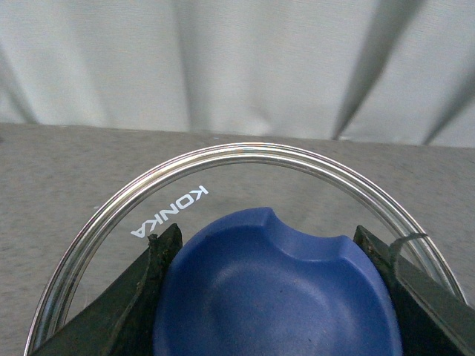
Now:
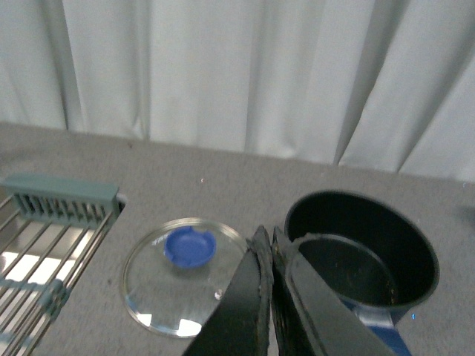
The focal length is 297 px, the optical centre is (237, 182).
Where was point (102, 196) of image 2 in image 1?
out of view
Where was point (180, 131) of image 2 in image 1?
[80, 108]
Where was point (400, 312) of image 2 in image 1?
out of view
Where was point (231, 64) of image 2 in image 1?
out of view
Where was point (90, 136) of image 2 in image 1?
out of view
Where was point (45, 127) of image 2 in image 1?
out of view
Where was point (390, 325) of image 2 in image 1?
out of view
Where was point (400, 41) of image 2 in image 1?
out of view
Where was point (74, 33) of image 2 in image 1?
out of view
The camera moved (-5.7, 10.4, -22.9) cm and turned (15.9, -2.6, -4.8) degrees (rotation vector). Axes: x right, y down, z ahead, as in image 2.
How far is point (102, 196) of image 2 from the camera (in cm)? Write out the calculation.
Same point in image 1: out of view, so can't triangulate
Estimated depth ≈ 49.3 cm
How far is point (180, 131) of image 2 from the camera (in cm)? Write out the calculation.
Same point in image 1: (80, 108)
Lens distortion: small
Corrected for the turn = (80, 108) rotated by (-15.9, 2.6, 4.8) degrees = (105, 181)
Parallax in x = 105 - 180 = -75 px
Pixels from centre = 105 - 237 = -132 px
Depth = (focal length · move right - pixels from centre · move ahead) / parallax = (297 · (-5.7) - (-132) · (-22.9)) / (-75) = (-1692.9 - 3022.8) / (-75) = -4715.7 / (-75) = 62.9 cm
